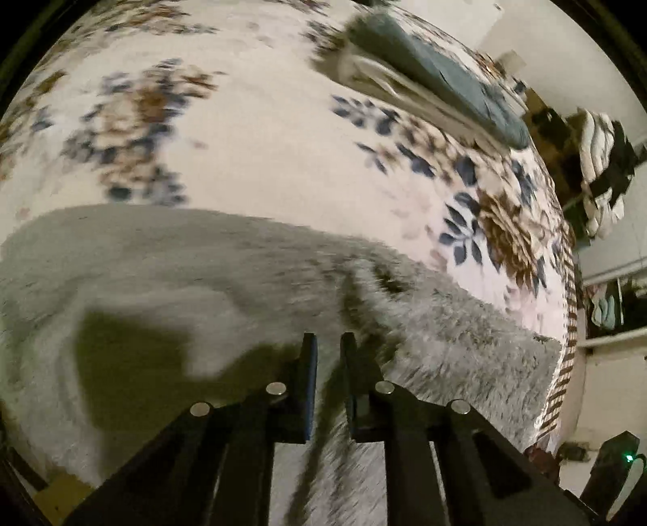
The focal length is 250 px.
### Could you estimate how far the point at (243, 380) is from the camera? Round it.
6 inches

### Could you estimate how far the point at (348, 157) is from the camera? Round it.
8 inches

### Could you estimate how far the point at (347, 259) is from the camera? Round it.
7 inches

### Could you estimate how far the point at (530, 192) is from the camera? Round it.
13 inches

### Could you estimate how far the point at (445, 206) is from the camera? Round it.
9 inches

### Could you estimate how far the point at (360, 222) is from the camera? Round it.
8 inches

